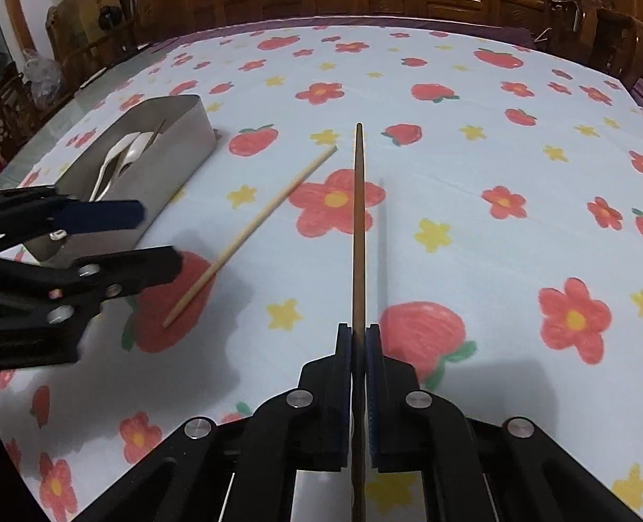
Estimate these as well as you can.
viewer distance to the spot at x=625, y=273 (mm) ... 154
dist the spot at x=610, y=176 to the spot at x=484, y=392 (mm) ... 244
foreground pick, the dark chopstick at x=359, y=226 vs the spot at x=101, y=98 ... dark chopstick at x=359, y=226
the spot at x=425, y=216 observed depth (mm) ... 211
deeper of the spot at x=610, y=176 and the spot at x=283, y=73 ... spot at x=283, y=73
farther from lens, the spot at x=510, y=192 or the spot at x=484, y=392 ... spot at x=510, y=192
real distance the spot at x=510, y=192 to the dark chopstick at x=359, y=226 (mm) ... 140
